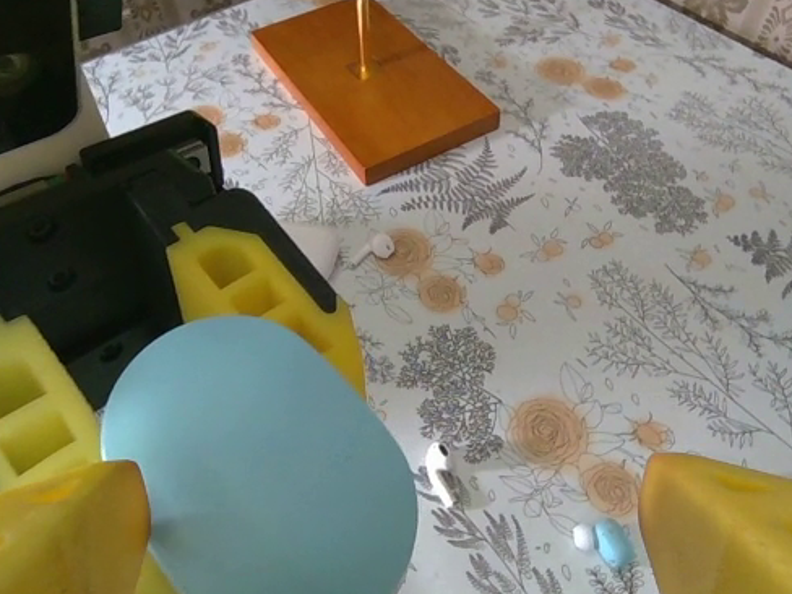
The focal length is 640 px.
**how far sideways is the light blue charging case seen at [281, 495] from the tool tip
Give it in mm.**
17 mm to the left.

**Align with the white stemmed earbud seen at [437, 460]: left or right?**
Right.

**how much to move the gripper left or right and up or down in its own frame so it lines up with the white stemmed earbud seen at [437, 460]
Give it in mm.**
26 mm to the right, then 161 mm down.

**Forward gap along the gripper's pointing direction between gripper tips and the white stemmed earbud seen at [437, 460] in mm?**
176 mm.

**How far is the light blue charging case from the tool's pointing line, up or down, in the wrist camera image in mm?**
4 mm down.

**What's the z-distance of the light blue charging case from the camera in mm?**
97 mm.

